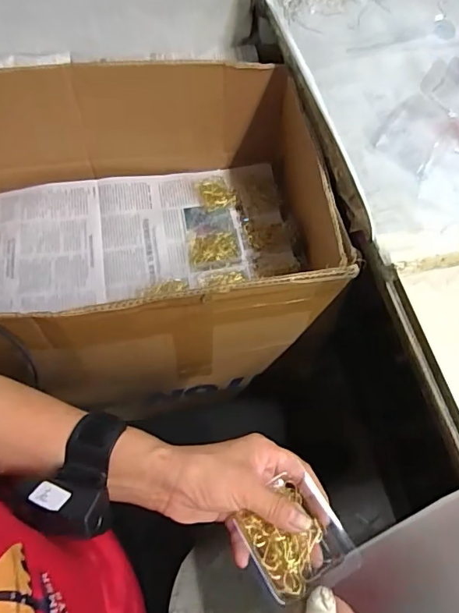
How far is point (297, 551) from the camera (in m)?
0.359
